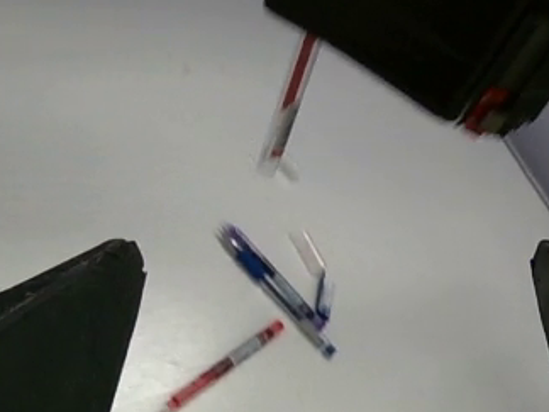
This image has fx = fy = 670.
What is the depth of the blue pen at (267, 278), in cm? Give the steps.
Physical size ≈ 13.6 cm
Edge pixels: (222, 229), (335, 351)
Apparent size = √((335 − 222)² + (351 − 229)²) = 166 px
Distance = focal length × physical size ÷ apparent size = 670 × 13.6 ÷ 166 = 54.9 cm
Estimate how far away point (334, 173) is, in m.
0.68
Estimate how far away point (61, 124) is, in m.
0.52
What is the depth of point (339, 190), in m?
0.67
